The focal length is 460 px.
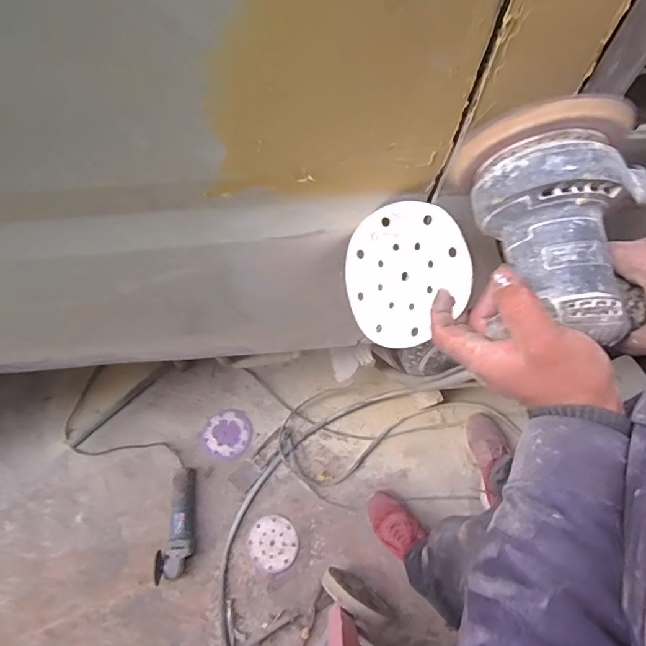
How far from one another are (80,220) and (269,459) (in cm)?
102.4

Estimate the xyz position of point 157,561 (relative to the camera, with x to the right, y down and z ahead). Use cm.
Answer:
(-43.8, 63.4, 123.2)

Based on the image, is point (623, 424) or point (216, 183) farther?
point (216, 183)

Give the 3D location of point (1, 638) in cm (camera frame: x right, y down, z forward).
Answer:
(-84.6, 83.1, 122.2)

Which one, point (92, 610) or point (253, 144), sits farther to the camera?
point (92, 610)

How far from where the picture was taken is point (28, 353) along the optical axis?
77.9 cm

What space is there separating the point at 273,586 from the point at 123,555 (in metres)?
0.420

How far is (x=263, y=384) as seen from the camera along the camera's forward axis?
55.50 inches

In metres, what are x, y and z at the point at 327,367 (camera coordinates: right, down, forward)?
(0.012, 0.131, 1.376)

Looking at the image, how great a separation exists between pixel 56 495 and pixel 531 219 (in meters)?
1.444

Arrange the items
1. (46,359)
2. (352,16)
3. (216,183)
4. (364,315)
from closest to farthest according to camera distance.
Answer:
(352,16)
(216,183)
(364,315)
(46,359)

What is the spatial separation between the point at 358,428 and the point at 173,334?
0.763 metres

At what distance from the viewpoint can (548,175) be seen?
344mm

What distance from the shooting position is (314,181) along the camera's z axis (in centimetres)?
41.2

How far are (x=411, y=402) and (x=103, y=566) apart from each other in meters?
0.965

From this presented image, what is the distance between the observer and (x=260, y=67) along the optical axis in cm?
30.5

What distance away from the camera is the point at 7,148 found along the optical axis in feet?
1.164

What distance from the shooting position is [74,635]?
3.957 feet

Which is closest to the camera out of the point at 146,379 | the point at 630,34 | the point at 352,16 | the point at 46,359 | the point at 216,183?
the point at 352,16

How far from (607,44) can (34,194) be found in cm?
45.7

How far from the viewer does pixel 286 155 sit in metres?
0.380

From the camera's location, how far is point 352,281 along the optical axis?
0.511 metres
